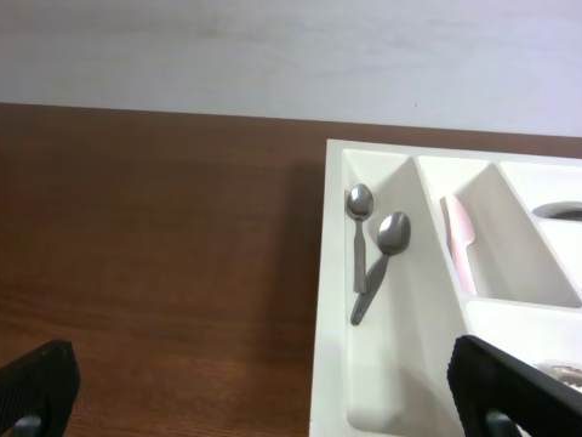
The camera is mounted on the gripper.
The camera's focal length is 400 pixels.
From this vantage point, how far off is the spoon at x=360, y=198? (Unit: centimeters)

40.6 cm

From this vantage point, how far off is the long shiny metal handle at x=375, y=278? (Unit: centimeters)

33.7 cm

Is the long shiny metal handle at x=375, y=278 found on the right side of the jaws from the camera's view? Answer yes or no.

yes

Does the spoon at x=360, y=198 appear on the right-hand side relative to the gripper? Answer yes or no.

yes

